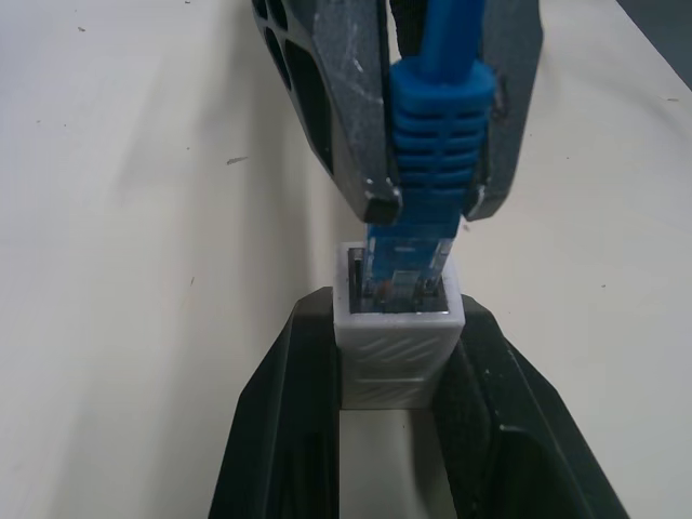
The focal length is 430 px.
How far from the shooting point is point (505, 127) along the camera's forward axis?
0.183ft

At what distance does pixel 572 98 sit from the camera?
0.168 meters

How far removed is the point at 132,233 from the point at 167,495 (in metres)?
0.074

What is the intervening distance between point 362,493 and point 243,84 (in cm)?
15.4

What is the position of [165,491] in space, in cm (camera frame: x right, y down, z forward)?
(-3.7, 4.7, 8.5)

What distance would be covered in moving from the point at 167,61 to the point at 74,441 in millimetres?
158

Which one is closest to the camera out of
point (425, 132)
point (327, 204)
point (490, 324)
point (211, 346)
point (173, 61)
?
point (425, 132)

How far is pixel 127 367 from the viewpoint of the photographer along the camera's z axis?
0.329ft

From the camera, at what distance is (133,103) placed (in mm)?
167

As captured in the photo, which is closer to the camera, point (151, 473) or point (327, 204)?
point (151, 473)

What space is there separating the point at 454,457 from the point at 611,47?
205 millimetres

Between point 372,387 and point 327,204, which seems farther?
point 327,204

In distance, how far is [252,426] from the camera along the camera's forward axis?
0.060 m

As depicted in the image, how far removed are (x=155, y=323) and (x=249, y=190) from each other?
0.051 m

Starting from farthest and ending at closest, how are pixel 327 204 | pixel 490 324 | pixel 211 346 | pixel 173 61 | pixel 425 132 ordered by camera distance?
pixel 173 61 > pixel 327 204 > pixel 211 346 > pixel 490 324 > pixel 425 132

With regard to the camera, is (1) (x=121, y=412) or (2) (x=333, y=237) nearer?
(1) (x=121, y=412)

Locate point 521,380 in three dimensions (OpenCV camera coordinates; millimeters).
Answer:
(26, 18, 65)

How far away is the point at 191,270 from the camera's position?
117 mm

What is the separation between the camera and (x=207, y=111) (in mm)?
162

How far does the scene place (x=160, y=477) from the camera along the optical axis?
86 mm

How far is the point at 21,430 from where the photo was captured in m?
0.092

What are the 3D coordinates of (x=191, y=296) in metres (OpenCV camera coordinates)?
(-0.041, 0.010, 0.112)

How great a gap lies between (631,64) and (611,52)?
0.038 ft
